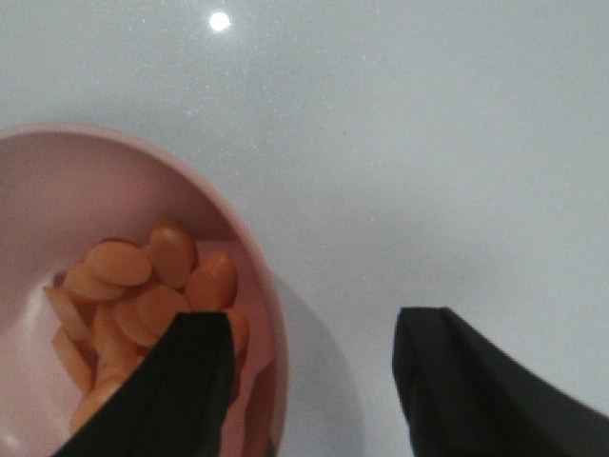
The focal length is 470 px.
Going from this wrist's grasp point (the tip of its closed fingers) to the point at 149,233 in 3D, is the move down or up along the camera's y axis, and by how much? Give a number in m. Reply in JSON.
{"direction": "up", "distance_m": 0.026}

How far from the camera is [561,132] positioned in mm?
181

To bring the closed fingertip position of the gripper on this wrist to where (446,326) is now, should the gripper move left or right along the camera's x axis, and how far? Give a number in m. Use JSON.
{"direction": "right", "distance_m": 0.028}

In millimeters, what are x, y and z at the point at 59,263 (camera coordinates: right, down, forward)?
(-92, 17, 178)

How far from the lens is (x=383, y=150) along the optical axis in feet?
0.61

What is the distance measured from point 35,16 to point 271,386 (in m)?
0.19

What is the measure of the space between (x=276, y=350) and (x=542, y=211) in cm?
11.3

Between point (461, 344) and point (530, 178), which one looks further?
point (530, 178)

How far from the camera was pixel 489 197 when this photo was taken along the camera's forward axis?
181 mm

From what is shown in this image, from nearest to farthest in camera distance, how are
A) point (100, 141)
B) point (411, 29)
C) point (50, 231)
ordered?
point (100, 141), point (50, 231), point (411, 29)

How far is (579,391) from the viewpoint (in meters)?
0.17

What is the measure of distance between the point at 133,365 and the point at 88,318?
24 millimetres

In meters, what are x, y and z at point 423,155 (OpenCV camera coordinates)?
(0.048, -0.024, 0.185)

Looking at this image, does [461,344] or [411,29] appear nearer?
[461,344]

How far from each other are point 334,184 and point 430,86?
2.15 inches

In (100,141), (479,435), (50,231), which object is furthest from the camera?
(50,231)

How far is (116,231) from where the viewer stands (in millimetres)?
173

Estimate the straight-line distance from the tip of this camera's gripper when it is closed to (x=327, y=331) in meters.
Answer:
0.07

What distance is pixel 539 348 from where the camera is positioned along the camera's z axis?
0.566ft

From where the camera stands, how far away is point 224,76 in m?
0.20

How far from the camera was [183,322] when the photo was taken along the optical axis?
108mm

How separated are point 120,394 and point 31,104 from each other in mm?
165

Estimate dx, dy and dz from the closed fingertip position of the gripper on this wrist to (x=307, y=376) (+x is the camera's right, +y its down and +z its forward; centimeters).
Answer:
(-0.1, 2.9, 6.2)

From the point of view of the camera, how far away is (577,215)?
0.18 m

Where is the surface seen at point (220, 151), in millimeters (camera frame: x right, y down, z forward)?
(-33, -27, 192)

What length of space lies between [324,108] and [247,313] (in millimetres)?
87

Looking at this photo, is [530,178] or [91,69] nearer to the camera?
[530,178]
